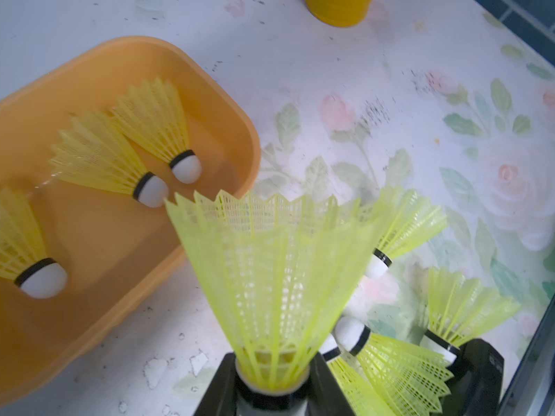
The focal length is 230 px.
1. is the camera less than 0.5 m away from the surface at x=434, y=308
Yep.
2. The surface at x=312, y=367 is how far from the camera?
Roughly 0.068 m from the viewpoint.
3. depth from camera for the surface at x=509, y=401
The surface at x=509, y=401 sits about 0.217 m away.
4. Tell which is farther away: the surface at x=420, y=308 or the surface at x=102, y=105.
The surface at x=420, y=308 sits farther back.
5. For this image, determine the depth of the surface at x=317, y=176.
0.250 m.
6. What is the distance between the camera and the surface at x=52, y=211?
It's 0.199 m away.
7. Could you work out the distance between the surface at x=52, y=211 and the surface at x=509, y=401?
It's about 0.451 m.
